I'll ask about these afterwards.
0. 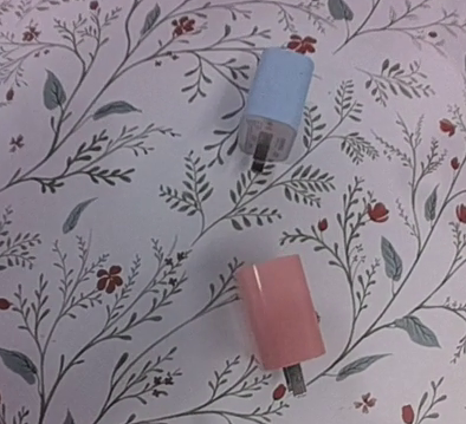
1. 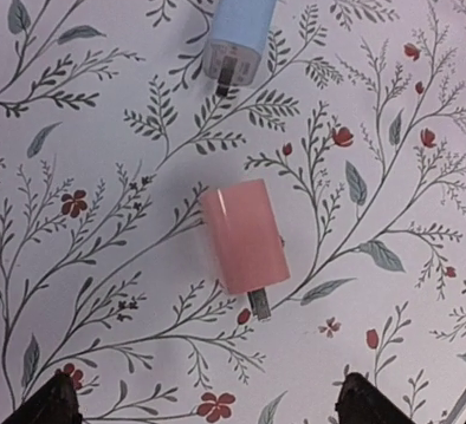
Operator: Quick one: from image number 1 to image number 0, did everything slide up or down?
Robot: down
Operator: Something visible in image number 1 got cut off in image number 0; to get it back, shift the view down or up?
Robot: down
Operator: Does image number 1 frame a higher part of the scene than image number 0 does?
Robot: no
